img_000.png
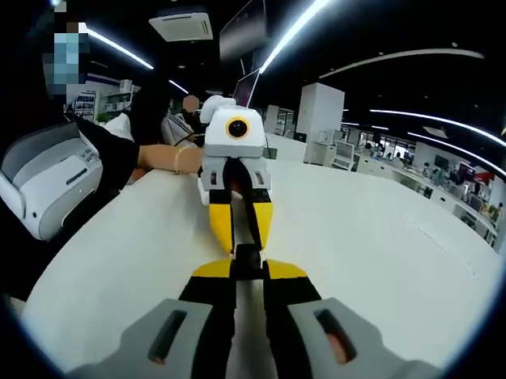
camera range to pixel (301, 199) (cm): 30.7
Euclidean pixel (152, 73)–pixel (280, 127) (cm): 464.5
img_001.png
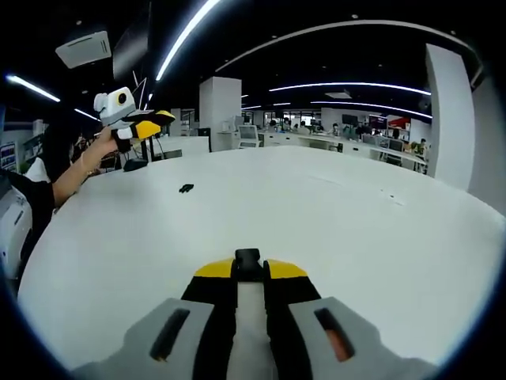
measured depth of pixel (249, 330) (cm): 7.1
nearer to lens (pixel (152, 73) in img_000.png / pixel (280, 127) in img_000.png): pixel (152, 73) in img_000.png
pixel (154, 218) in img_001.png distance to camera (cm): 19.0
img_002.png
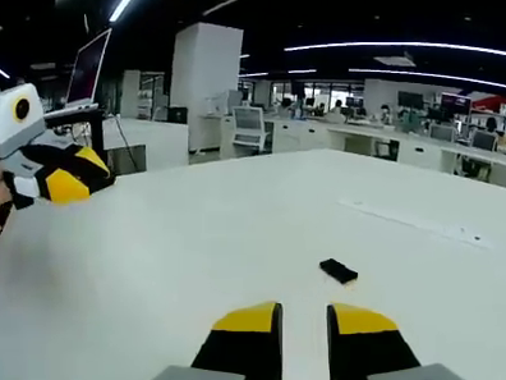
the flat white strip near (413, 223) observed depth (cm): 37.7
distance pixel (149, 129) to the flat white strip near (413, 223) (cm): 202.2
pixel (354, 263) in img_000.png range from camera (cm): 15.0
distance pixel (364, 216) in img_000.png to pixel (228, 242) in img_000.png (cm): 25.8
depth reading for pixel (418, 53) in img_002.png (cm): 382.3
